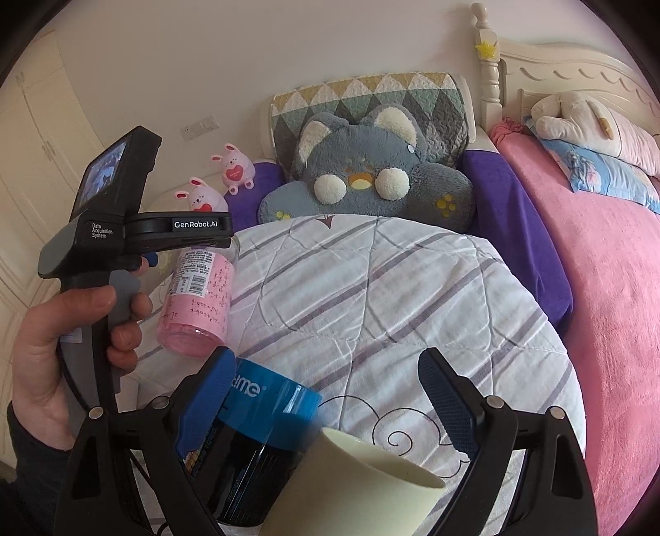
Could you estimate how far the spot at pixel (194, 261) is from the camera? Give it in cm. Return JSON.
Answer:
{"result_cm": 22.2}
Could you estimate how far the spot at pixel (132, 269) is from the camera? Give it in cm. Return JSON.
Answer:
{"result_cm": 14.1}
Could you estimate how far the spot at pixel (474, 89) is from the camera? Give it in cm. Return JSON.
Answer:
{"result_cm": 60.7}
Could you estimate how far the spot at pixel (417, 454) is from the camera? Give it in cm. Return JSON.
Answer:
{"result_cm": 13.6}
Could you estimate how far the spot at pixel (480, 228) is from the camera? Give it in cm. Return JSON.
Answer:
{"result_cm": 50.0}
Could you estimate how far the spot at pixel (338, 417) is from the camera? Give it in cm. Return JSON.
Answer:
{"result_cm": 16.6}
I'd like the distance from the camera to the spot at pixel (283, 490). Give it in cm. Return JSON.
Answer:
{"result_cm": 10.6}
